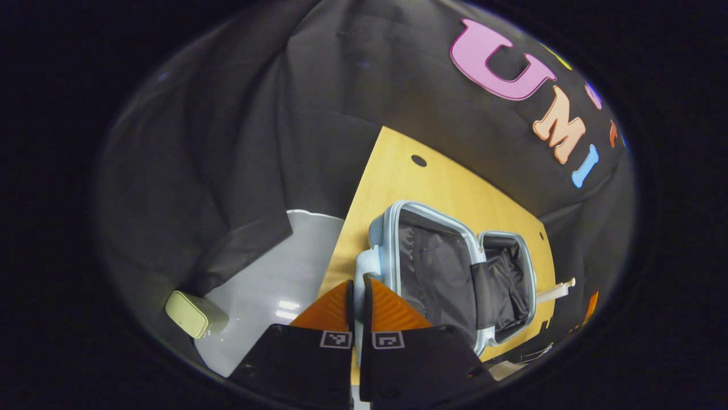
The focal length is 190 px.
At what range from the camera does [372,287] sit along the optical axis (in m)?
0.126

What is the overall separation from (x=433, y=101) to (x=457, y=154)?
0.236m

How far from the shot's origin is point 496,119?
38.2 cm

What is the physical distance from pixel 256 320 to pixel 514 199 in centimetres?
132.2

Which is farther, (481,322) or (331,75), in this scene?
(331,75)

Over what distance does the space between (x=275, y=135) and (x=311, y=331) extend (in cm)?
63.1

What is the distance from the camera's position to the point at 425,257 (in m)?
0.262

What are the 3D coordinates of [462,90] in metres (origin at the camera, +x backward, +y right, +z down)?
(-0.353, 0.277, -0.377)

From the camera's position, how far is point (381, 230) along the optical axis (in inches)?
8.63

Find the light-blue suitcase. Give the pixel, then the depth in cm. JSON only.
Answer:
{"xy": [382, 228], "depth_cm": 21.9}

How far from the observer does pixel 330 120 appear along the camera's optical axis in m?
0.544

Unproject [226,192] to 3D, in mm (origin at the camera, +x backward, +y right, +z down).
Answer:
(-460, -439, -56)

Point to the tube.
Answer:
[554, 292]

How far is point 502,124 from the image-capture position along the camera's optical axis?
1.275 feet

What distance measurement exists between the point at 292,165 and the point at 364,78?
0.468 m

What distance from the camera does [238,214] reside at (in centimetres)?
55.2

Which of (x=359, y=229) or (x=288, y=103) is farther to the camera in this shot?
(x=288, y=103)

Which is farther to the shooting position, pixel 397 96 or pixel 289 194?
pixel 289 194

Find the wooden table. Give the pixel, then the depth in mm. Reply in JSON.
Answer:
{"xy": [432, 182], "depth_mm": 464}

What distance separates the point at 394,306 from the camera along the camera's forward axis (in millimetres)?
99

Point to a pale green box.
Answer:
(190, 313)
